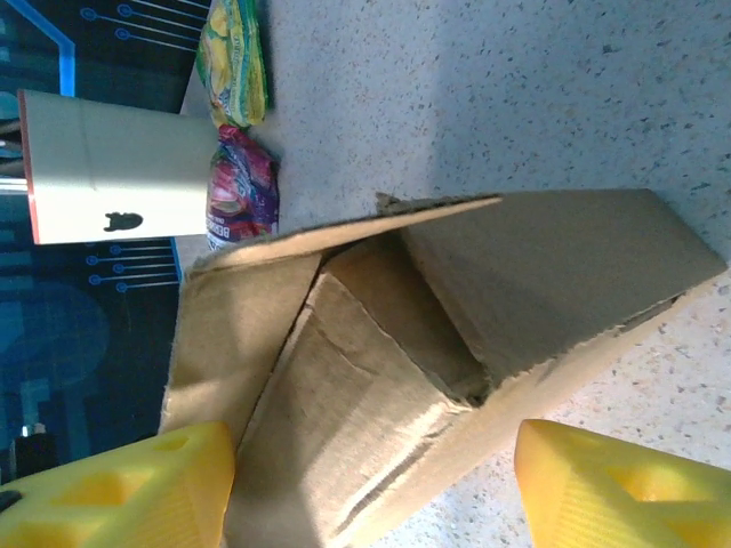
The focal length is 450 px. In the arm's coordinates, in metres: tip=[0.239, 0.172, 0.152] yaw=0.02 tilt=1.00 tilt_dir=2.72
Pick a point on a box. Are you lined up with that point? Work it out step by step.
Box: pixel (371, 354)
Going straight down, the gripper lands at: (373, 444)
Offset right in the image ≈ 0.006 m
Offset up in the image ≈ 0.021 m
Image right, in the arm's axes = (cos(yaw), sin(yaw)) = (cos(0.02), sin(0.02)) = (1.000, 0.020)
Image up, in the arm's axes = (-sin(yaw), cos(yaw)) = (-0.020, 1.000)
Move = offset right * image right + offset up * image up = 0.006 * (1.000, 0.020) + 0.021 * (-0.020, 1.000) = (0.006, 0.021) m
New position = tip + move = (0.239, 0.172) + (0.006, 0.021) = (0.245, 0.193) m
Length of the move = sqrt(0.006^2 + 0.021^2) = 0.022 m
Lined up (within 0.02 m)? 0.022 >= 0.02, so no
